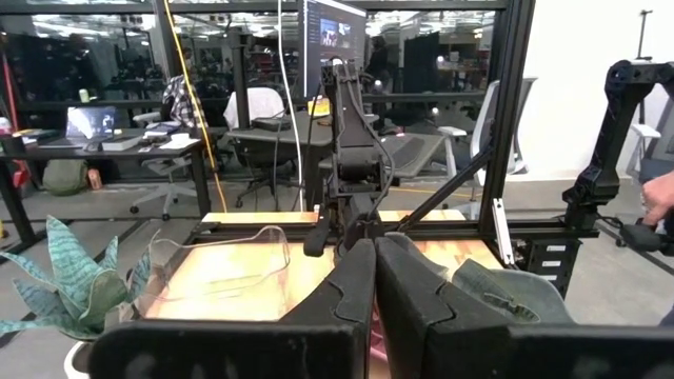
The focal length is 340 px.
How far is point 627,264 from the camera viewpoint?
215.2 centimetres

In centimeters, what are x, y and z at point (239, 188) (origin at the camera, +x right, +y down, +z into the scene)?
(-95.4, -3.9, 323.9)

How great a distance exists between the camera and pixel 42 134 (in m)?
2.182

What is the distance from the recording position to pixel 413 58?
11.149ft

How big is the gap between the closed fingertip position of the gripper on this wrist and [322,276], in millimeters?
632

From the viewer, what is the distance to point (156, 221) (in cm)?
278.4

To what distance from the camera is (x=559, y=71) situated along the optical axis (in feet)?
10.012

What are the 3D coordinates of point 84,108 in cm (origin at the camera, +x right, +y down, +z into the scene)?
(-154.5, -50.9, 204.1)

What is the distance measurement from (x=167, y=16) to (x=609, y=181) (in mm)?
3238

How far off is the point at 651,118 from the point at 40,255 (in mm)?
4760

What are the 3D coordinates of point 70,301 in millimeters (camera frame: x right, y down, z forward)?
(-312, 126, 390)

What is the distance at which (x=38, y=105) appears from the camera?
310.0 cm

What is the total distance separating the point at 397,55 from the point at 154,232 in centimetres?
272.4

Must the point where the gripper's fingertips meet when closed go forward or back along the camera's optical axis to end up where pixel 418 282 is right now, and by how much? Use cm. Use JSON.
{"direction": "back", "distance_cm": 3.7}

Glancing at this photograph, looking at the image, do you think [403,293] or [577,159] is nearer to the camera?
[403,293]

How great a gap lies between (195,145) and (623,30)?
3.615 metres

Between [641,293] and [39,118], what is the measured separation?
15.819ft

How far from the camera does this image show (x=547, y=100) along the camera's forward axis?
10.289 feet

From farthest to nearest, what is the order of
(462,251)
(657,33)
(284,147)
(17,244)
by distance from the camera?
(657,33)
(17,244)
(284,147)
(462,251)

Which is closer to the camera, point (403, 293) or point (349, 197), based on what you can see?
point (403, 293)

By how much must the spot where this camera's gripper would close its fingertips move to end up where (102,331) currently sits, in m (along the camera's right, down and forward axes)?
(-0.301, 0.150, 0.304)

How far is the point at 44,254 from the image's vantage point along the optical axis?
228.1cm

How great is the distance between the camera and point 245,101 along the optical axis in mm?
1372

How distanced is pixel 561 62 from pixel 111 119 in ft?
11.927

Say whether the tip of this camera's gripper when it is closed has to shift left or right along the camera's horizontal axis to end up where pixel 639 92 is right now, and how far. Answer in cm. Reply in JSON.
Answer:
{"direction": "right", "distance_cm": 57.5}

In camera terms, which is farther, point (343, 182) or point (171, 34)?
point (171, 34)

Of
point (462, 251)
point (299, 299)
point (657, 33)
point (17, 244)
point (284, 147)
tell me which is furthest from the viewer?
point (657, 33)
